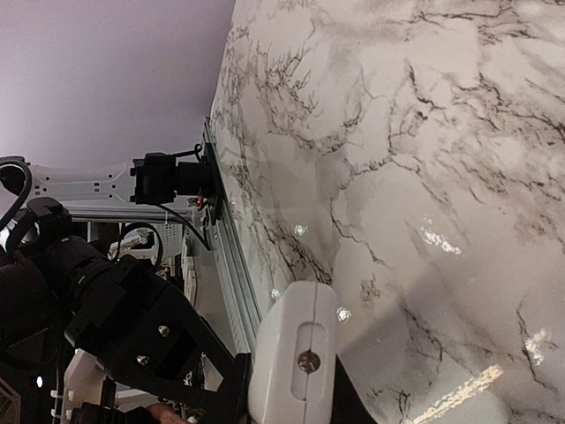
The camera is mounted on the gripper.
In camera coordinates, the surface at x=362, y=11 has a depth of 15 cm.
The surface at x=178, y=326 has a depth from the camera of 16 cm.
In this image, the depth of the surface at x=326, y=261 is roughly 19 cm.
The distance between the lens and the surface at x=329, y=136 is 19 cm.
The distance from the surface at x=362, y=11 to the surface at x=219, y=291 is 44 cm.
